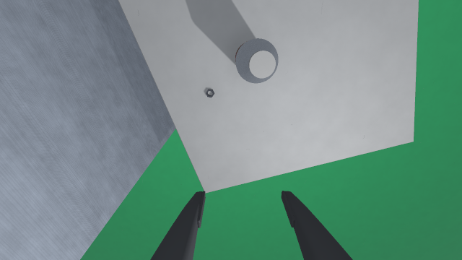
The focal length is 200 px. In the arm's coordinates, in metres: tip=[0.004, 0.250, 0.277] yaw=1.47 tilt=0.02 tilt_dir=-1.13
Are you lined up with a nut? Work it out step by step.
Nut: at (208, 94)
Where the gripper would land: (237, 101)
Offset right in the picture ≈ -0.063 m
Offset up in the picture ≈ 0.016 m
Picture right, in the arm's axes = (cos(yaw), sin(yaw)) = (cos(1.47), sin(1.47)) = (0.101, 0.995)
Picture up, in the arm's axes = (-sin(yaw), cos(yaw)) = (-0.995, 0.101)
Move = offset right × picture right + offset up × picture up = -0.063 × (0.101, 0.995) + 0.016 × (-0.995, 0.101) = (-0.022, -0.061) m
Target = tip + move = (0.004, 0.250) + (-0.022, -0.061) = (-0.018, 0.189) m
Distance to move = √((-0.022)² + (-0.061)²) = 0.065 m
Lined up (within 0.02 m)? 0.065 ≥ 0.02, so no
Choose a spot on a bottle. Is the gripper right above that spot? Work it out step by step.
Bottle: at (258, 61)
Where the gripper would land: (237, 101)
Offset right in the picture ≈ 0.019 m
Offset up in the picture ≈ 0.094 m
Picture right, in the arm's axes = (cos(yaw), sin(yaw)) = (cos(1.47), sin(1.47)) = (0.101, 0.995)
Picture up, in the arm's axes = (-sin(yaw), cos(yaw)) = (-0.995, 0.101)
Move = offset right × picture right + offset up × picture up = 0.019 × (0.101, 0.995) + 0.094 × (-0.995, 0.101) = (-0.092, 0.028) m
Target = tip + move = (0.004, 0.250) + (-0.092, 0.028) = (-0.088, 0.278) m
Distance to move = √((-0.092)² + 0.028²) = 0.096 m
Lined up (within 0.02 m)? 0.096 ≥ 0.02, so no
